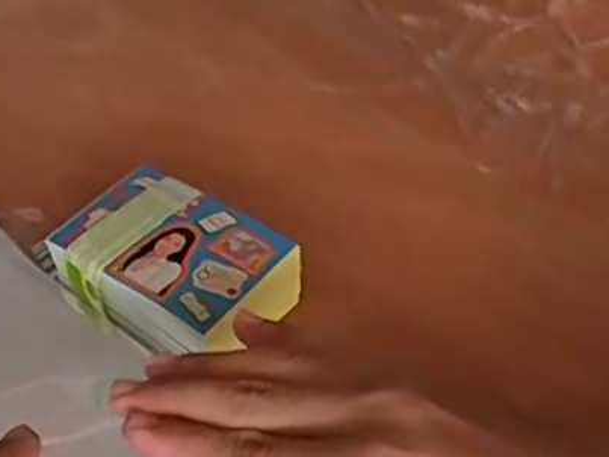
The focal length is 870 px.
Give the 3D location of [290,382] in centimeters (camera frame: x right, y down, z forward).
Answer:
(-0.4, 5.0, 28.2)

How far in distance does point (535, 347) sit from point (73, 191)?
253 millimetres

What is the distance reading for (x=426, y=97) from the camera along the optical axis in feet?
1.663

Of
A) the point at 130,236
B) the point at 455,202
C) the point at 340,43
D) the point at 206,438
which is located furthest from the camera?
the point at 340,43

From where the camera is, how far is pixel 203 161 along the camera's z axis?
478mm

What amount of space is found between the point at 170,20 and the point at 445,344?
330 mm

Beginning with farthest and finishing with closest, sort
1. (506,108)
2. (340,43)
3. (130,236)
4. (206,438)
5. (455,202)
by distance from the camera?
(340,43) → (506,108) → (455,202) → (130,236) → (206,438)

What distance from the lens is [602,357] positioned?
37.0 cm

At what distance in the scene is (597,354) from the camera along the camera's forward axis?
0.372 metres

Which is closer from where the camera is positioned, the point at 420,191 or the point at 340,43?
the point at 420,191

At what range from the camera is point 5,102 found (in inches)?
21.04

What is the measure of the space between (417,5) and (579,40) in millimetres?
105

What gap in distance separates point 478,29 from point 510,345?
0.809 ft

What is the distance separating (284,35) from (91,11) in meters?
0.144

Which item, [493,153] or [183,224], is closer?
[183,224]

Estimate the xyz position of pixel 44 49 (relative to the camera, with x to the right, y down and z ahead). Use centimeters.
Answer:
(-17.4, -12.0, 57.5)

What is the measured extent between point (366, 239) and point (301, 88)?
0.138m

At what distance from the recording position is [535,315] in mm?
391

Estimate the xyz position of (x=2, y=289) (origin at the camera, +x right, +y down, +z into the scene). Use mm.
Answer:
(-141, 29, 398)

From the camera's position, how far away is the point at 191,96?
0.523 meters

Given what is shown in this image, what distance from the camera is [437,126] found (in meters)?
0.489

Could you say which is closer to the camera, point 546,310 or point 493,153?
point 546,310

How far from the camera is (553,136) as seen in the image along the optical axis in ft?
1.539
